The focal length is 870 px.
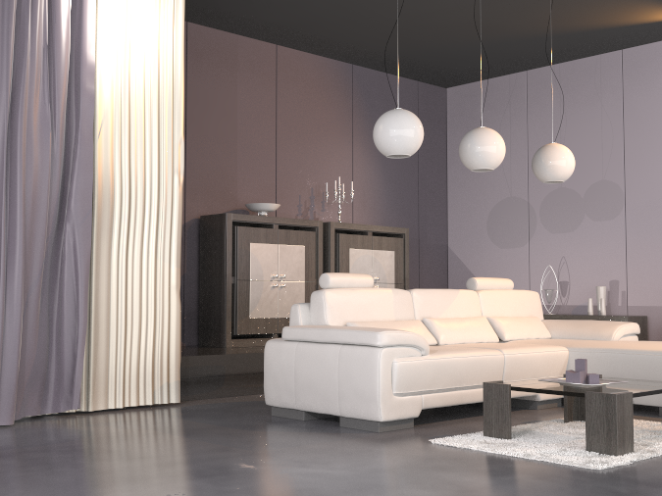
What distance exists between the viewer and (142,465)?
358cm

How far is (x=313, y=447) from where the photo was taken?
13.4 feet

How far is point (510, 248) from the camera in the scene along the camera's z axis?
898cm

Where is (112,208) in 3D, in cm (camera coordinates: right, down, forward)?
(-136, -25, 530)

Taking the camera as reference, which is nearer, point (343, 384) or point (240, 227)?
point (343, 384)

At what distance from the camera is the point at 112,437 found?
426 centimetres

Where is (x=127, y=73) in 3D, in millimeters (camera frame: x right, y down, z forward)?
(-1285, -1104, 5392)

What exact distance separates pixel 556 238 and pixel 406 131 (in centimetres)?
390

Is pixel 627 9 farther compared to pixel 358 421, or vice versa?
pixel 627 9

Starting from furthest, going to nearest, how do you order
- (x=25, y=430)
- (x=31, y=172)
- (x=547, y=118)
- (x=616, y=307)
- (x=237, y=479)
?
(x=547, y=118)
(x=616, y=307)
(x=31, y=172)
(x=25, y=430)
(x=237, y=479)

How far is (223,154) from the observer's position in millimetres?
7399

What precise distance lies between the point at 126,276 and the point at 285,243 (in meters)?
2.19

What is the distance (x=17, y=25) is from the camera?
476 centimetres

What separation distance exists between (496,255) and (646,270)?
158 centimetres

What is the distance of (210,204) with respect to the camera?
728cm

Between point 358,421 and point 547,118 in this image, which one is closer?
point 358,421

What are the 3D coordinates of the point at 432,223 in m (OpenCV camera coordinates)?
(1.07, -0.27, 9.37)

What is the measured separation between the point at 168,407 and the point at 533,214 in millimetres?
4716

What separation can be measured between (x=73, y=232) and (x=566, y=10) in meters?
4.37

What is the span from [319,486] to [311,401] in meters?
1.63

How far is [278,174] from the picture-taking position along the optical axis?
7.84 metres

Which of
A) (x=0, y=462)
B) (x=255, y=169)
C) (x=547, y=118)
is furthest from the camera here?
(x=547, y=118)

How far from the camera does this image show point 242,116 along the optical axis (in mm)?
7568
